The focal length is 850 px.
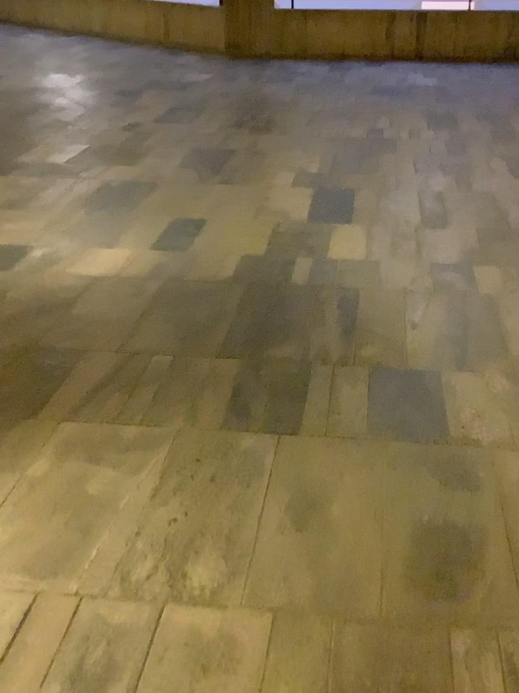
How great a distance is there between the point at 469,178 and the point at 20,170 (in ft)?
7.69

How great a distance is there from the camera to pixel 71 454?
204 centimetres

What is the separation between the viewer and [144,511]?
184 cm

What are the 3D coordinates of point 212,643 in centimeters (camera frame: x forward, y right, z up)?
(149, -8, -51)

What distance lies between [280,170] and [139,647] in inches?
133

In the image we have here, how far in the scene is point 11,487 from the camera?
1922mm

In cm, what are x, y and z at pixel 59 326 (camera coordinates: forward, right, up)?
(270, -63, 6)

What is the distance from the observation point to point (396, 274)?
3.11 meters

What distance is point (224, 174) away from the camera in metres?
4.44

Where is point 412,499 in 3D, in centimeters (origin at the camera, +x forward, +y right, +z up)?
(186, 34, -33)

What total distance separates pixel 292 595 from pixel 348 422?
65cm

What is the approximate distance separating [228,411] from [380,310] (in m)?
0.81

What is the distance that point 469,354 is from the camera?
250 cm

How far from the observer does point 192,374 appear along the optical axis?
7.88ft

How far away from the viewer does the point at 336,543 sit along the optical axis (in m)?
1.73

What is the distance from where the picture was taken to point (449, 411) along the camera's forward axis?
2.21m

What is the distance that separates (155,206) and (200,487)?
88.0 inches
